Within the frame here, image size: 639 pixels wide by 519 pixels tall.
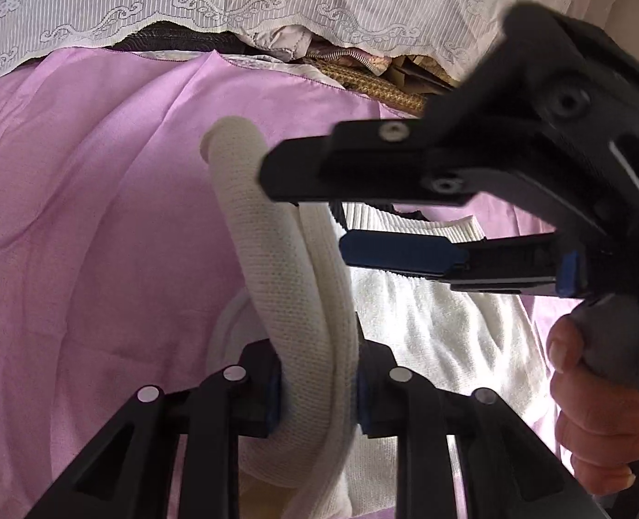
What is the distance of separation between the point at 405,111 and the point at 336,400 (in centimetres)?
53.8

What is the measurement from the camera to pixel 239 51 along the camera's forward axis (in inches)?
14.21

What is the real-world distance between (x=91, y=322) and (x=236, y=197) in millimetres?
133

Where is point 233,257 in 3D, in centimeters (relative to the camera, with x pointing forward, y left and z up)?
(20.0, 6.2, 0.1)

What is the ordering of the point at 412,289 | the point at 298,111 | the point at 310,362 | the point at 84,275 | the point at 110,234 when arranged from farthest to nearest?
1. the point at 298,111
2. the point at 412,289
3. the point at 110,234
4. the point at 84,275
5. the point at 310,362

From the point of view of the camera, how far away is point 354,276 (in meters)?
0.203

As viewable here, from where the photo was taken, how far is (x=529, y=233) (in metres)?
0.381

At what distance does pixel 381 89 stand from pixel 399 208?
0.941 feet

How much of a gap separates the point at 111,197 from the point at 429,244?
22.2cm

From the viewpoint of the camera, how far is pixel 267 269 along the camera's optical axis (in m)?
0.092

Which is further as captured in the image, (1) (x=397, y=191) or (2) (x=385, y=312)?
(2) (x=385, y=312)

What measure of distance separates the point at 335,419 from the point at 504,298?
25.2 cm

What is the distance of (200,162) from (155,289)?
4.95 inches

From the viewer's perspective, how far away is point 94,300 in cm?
13.8

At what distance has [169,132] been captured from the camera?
231mm

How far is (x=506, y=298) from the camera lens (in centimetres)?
25.2

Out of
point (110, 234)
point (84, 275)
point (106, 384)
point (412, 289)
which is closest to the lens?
point (106, 384)

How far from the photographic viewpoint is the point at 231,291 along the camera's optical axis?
0.612 ft

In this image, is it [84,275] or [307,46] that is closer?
[84,275]

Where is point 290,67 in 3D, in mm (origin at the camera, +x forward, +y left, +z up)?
(354, 43, 287)

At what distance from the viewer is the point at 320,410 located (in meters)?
0.081

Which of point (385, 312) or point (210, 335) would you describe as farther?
point (385, 312)

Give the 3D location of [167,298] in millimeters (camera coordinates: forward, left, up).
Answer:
(164, 98, -25)
